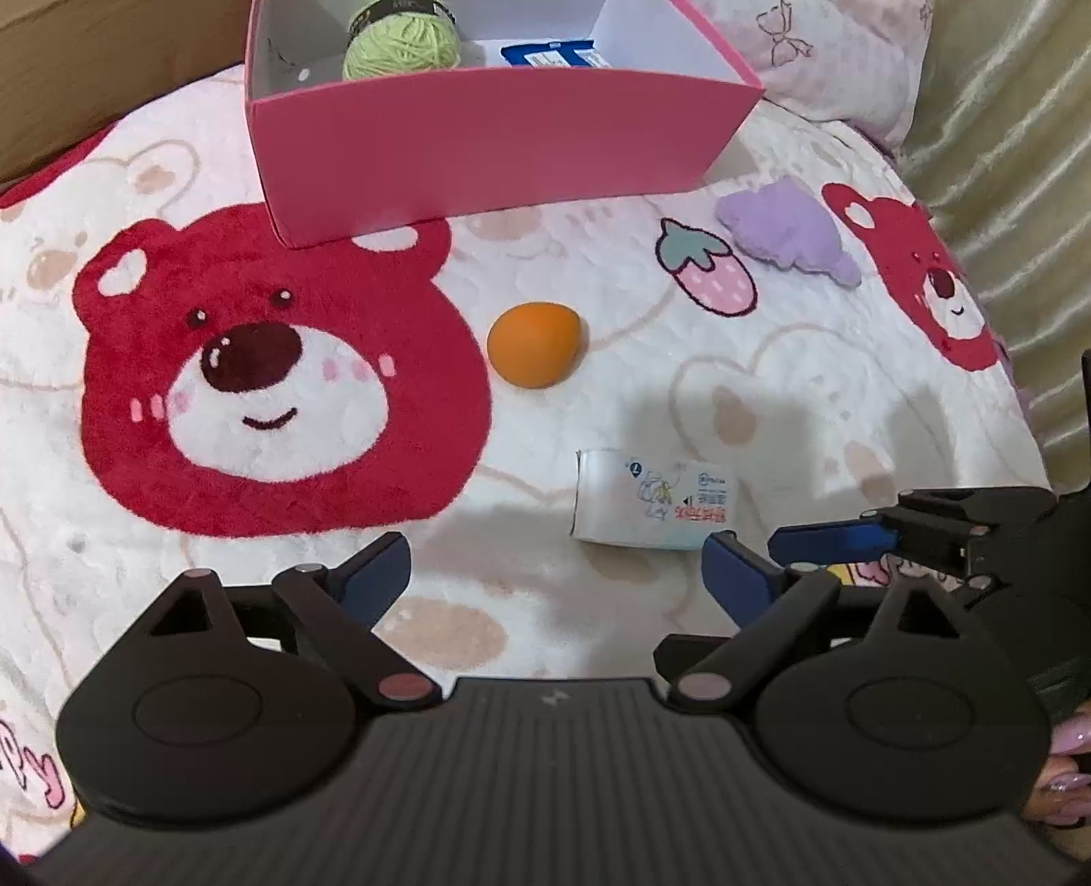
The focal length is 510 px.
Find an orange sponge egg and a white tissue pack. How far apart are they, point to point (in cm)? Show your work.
Orange sponge egg: at (536, 344), depth ≈ 23.2 cm
White tissue pack: at (655, 504), depth ≈ 22.7 cm
Gap in the image plane ≈ 9.1 cm
Depth gap = 23.2 − 22.7 = 0.5 cm
Total distance = √(gap in the image plane² + depth gap²) = √(9.1² + 0.5²) = 9.1 cm
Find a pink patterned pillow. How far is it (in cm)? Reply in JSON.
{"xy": [839, 61], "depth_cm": 36.5}
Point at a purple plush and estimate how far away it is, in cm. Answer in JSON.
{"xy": [785, 229], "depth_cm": 30.4}
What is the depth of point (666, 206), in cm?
32.4
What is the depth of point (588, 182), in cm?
29.3
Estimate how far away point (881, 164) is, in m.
0.435
